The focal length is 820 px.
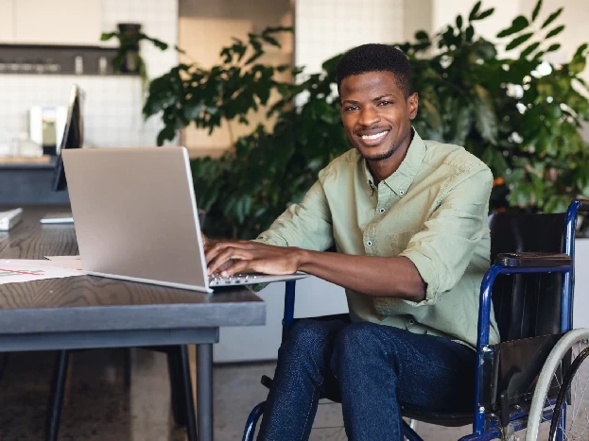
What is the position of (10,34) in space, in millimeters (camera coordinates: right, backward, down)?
(-2118, -6144, -1391)

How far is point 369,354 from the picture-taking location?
4.65 ft

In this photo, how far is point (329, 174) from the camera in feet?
6.13

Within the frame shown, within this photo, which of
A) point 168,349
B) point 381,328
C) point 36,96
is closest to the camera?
point 381,328

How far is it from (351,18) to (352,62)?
5.37 meters

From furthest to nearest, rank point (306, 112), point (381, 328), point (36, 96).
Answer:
point (36, 96) > point (306, 112) > point (381, 328)

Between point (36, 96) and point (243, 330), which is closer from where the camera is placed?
point (243, 330)

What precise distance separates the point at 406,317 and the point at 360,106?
440 mm

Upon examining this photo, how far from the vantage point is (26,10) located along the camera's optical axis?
241 inches

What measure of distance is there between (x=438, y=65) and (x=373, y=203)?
1848 mm

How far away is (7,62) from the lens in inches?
248

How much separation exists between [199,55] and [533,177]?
184 inches

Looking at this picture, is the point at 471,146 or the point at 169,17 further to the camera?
the point at 169,17

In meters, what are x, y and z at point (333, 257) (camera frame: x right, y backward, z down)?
(0.07, -1.39, 0.06)

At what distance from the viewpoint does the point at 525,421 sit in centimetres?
158

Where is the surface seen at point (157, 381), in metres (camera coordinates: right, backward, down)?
(-0.54, -3.25, 0.63)

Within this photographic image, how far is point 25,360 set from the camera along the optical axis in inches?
140

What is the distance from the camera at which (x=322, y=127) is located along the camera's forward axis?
10.2 ft

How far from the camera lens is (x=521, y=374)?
5.03 feet

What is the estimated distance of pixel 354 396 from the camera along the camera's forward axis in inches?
54.1

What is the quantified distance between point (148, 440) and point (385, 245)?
3.98 feet

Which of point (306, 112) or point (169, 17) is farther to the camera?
point (169, 17)

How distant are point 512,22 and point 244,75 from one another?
41.8 inches
